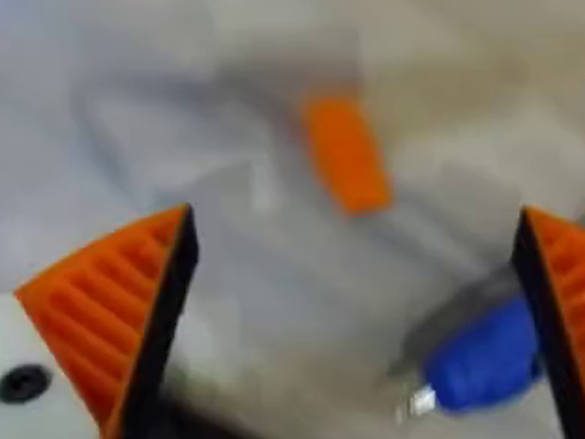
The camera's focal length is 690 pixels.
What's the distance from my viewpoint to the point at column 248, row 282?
approximately 35.7 centimetres
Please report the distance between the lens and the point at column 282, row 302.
approximately 36.2 centimetres
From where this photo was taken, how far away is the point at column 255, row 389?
approximately 37.5 centimetres
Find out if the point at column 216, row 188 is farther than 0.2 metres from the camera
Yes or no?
yes
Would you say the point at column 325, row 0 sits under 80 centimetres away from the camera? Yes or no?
yes
